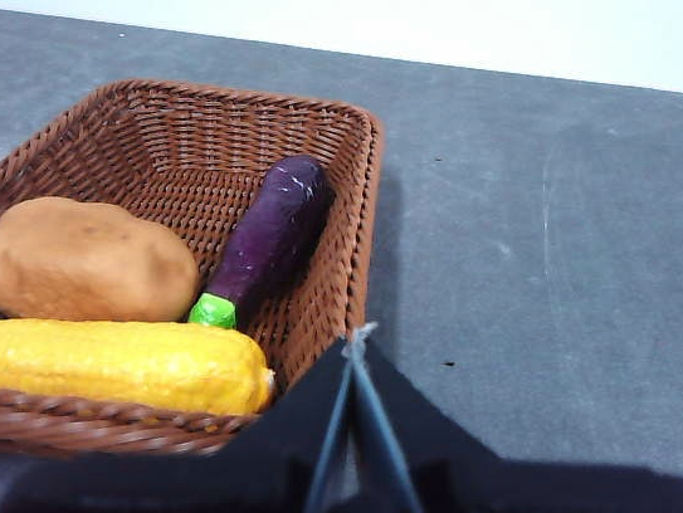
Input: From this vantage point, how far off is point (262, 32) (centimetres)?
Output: 69.5 cm
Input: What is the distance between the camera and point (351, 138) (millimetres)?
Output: 379 mm
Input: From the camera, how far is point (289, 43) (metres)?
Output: 0.701 m
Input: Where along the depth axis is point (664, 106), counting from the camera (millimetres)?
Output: 639 mm
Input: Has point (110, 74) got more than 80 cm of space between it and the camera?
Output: no
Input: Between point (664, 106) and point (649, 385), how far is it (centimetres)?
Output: 47.2 cm
